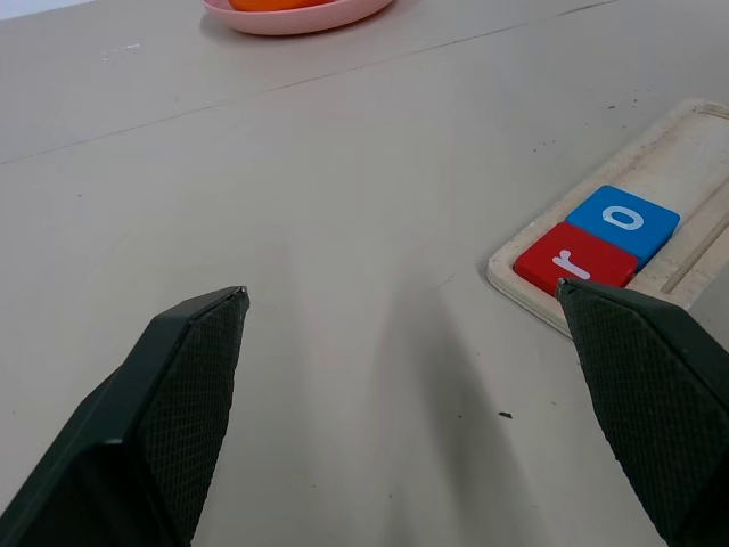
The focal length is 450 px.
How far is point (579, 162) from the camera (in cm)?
21.5
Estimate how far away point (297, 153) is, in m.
0.25
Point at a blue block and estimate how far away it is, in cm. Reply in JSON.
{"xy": [623, 219], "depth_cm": 17.3}
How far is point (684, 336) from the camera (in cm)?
6.8
